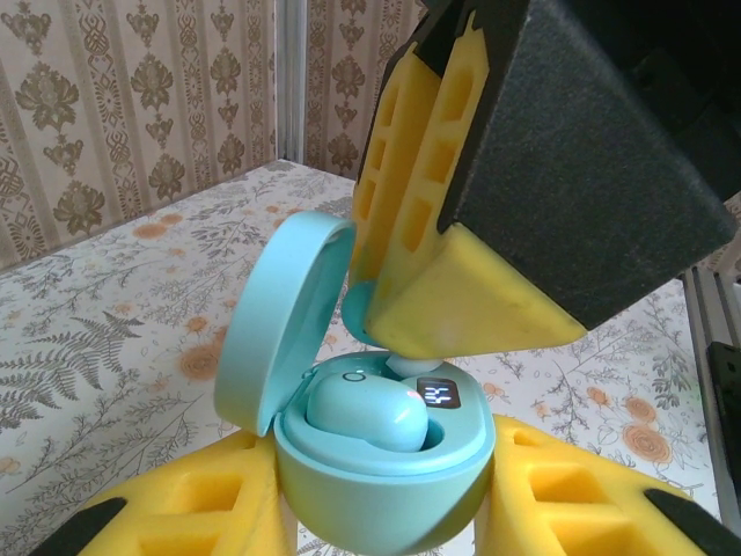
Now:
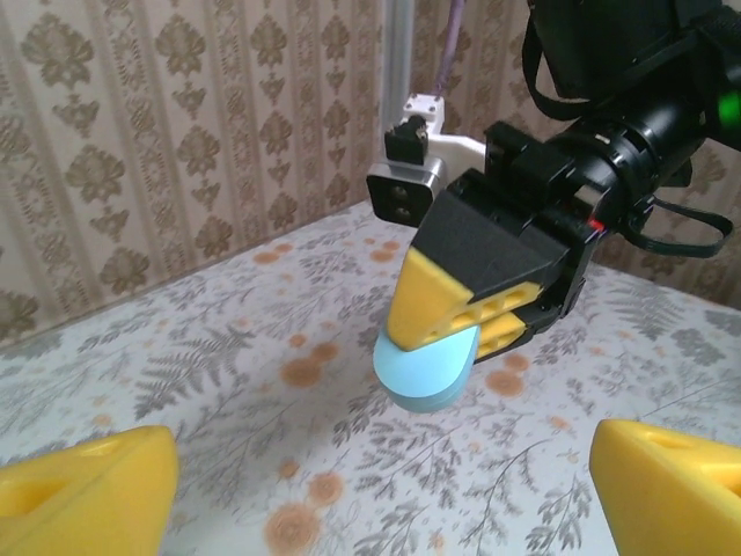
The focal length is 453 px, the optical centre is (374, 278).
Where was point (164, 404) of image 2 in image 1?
[22, 420]
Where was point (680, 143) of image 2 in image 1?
moved
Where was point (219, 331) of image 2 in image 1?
[94, 321]
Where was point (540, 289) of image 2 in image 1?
moved
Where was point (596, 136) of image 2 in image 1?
moved
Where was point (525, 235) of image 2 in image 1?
moved
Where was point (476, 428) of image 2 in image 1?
hidden
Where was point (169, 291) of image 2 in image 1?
[21, 275]
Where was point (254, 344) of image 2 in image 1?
[142, 333]
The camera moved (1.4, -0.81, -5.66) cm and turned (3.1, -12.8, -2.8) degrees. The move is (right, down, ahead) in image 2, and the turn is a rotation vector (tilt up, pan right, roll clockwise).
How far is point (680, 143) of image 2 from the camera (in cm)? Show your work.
Match in image 1: it moved, so can't triangulate
Estimated depth ≈ 22.4 cm
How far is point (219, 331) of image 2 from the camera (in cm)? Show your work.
Match in image 1: (94, 321)
Lens distortion: small
With the camera's turn undone = (94, 321) rotated by (-3.1, 12.8, 2.8) degrees = (216, 330)
Disparity in x = 216 - 219 = -3 px, too small to triangulate
Estimated depth ≈ 54.7 cm
